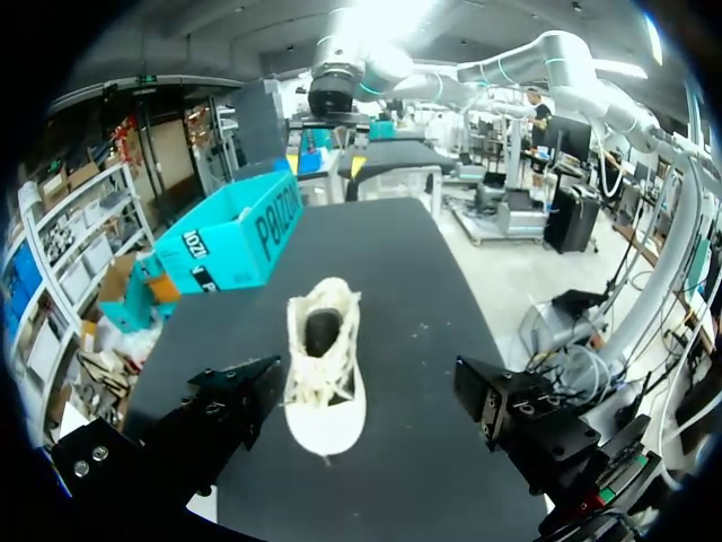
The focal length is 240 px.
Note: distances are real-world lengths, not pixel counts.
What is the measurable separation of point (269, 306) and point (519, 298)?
1465 millimetres

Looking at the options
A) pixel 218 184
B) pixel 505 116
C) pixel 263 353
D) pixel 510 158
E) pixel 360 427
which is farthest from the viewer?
pixel 218 184

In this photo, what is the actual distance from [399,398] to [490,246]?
1.840m

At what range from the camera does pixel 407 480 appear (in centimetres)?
18.9

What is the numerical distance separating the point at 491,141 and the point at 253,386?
4.103m

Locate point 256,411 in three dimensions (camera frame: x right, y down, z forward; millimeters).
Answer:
(-43, 51, 74)

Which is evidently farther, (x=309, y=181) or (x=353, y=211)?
(x=309, y=181)

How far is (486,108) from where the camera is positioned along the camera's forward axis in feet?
4.095

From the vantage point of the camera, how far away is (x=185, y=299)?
47.2 cm

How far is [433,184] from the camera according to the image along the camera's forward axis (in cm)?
135.0

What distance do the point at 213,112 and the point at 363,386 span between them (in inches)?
163.67

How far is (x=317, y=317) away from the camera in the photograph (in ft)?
0.943

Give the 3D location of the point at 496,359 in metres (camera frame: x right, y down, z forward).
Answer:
(0.187, 0.119, 0.295)

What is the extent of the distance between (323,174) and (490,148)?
3.314m

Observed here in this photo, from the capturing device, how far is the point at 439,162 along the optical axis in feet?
4.156

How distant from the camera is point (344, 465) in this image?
21.0cm

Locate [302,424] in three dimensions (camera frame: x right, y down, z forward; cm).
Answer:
(-6.9, 15.7, 21.6)

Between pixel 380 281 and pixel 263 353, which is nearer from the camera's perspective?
pixel 263 353

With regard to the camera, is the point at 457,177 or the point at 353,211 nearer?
the point at 353,211

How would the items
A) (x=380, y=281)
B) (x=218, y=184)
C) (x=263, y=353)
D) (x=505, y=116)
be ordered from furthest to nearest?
(x=218, y=184) → (x=505, y=116) → (x=380, y=281) → (x=263, y=353)

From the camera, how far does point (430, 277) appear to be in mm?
452

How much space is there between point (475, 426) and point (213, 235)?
53.3 centimetres

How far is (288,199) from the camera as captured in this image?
62.9cm
